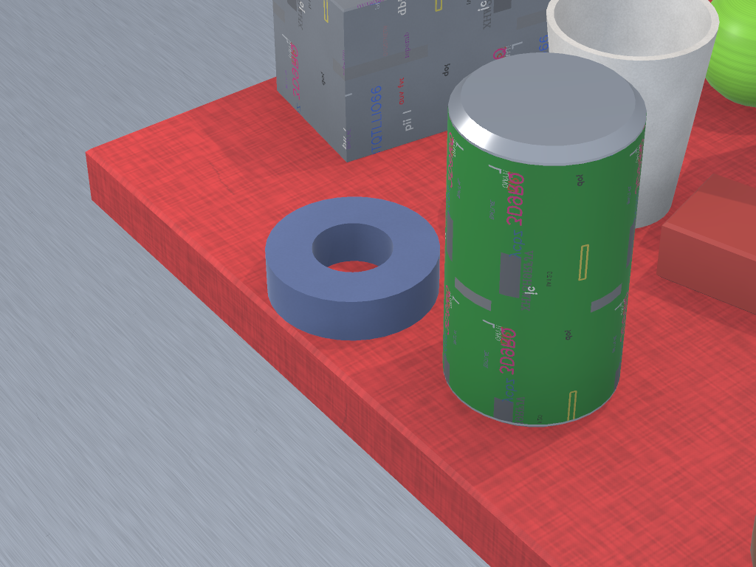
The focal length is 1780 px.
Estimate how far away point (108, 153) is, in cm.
78.5
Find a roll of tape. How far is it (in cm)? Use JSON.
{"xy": [357, 293], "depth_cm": 67.5}
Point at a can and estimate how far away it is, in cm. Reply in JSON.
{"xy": [540, 235], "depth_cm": 58.6}
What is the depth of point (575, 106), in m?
0.59
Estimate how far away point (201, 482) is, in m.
1.80
